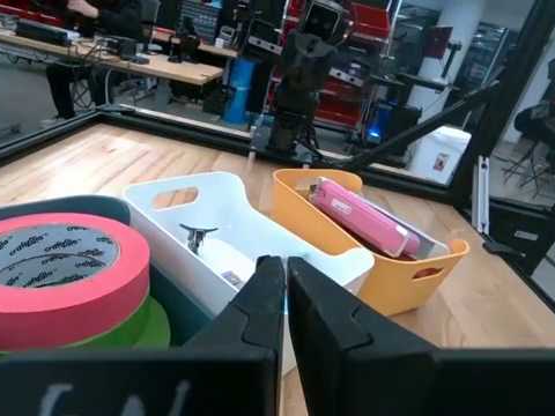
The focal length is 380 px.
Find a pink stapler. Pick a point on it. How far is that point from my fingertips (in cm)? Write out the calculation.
Where the fingertips would meet: at (287, 277), depth: about 11.0 cm
Pink stapler: at (338, 202), depth: about 44.3 cm
Ahead = object depth - fingertip depth = 44.3 - 11.0 = 33.3 cm
Right of the fingertips: about 9.1 cm
Down from the fingertips: about -2.9 cm
Straight-line distance = sqrt(ahead^2 + right^2 + down^2) = sqrt(33.3^2 + 9.1^2 + (-2.9)^2) = 34.6 cm
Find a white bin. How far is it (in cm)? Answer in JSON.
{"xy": [441, 146], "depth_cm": 343.0}
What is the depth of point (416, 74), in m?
4.104
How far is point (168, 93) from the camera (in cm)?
299.6
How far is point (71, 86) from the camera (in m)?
2.859
